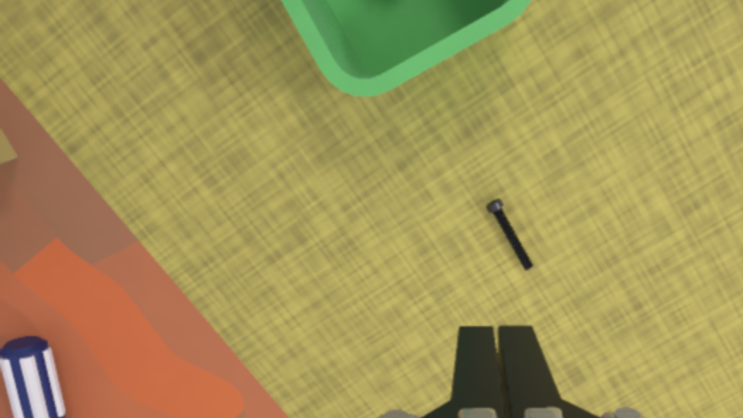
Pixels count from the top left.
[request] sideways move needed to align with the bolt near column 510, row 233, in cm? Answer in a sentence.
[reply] With respect to the gripper tips, the lateral displacement of the bolt near column 510, row 233 is 2 cm right.
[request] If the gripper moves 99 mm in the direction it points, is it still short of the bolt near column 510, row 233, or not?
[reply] yep
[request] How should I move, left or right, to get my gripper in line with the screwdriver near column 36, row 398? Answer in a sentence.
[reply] The lateral correction needed for the screwdriver near column 36, row 398 is to the left.
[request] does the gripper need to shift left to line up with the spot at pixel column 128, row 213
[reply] yep
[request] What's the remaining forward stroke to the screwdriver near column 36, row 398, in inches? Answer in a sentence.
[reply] The screwdriver near column 36, row 398 lies ahead of the gripper tips, along the gripper axis, by 7 in.
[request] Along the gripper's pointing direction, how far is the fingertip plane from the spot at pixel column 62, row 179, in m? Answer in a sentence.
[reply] The fingertips would come level with the spot at pixel column 62, row 179 after a forward move of 0.20 m.
